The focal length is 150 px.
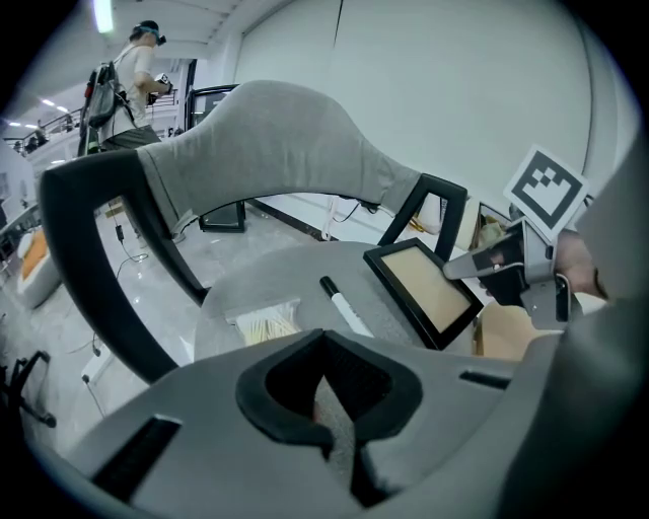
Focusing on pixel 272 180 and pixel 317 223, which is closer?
pixel 272 180

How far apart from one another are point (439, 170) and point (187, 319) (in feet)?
4.75

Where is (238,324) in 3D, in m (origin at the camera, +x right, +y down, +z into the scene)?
(-0.088, 0.072, 0.139)

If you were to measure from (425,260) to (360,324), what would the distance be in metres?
0.14

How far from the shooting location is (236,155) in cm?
21.8

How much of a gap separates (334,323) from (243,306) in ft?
0.38

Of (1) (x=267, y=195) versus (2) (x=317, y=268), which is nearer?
(2) (x=317, y=268)

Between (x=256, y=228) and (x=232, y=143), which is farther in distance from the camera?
(x=256, y=228)

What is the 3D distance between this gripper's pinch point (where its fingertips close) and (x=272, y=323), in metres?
0.07

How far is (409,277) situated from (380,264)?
4.2cm

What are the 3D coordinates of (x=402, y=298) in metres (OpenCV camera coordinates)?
(0.092, 0.050, 0.165)

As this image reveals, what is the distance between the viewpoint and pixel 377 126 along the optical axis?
74.4cm

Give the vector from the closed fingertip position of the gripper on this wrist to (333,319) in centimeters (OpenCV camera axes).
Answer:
(0.3, 2.5, 6.8)

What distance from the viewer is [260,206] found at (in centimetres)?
150.8

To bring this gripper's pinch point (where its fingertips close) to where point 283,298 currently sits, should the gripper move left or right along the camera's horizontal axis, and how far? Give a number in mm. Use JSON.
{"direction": "left", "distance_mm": 62}

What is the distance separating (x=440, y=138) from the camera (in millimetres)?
578

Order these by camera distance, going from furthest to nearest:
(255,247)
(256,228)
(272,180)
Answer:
(256,228) > (255,247) > (272,180)

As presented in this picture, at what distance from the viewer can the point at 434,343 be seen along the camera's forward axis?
5.18 inches

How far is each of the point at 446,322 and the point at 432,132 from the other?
3.217ft

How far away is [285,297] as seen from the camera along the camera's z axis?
0.20 m

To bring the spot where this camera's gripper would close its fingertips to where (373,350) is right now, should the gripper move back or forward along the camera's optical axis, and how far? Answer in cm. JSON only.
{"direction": "back", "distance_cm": 3.6}

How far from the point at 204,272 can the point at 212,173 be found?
0.78 m

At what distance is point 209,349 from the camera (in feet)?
0.41

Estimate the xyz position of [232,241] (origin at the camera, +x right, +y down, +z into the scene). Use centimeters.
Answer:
(-66.5, -10.4, 101.5)

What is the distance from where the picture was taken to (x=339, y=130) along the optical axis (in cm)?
30.2

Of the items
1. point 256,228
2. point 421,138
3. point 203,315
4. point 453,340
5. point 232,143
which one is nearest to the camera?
point 453,340

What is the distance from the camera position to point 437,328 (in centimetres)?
14.1
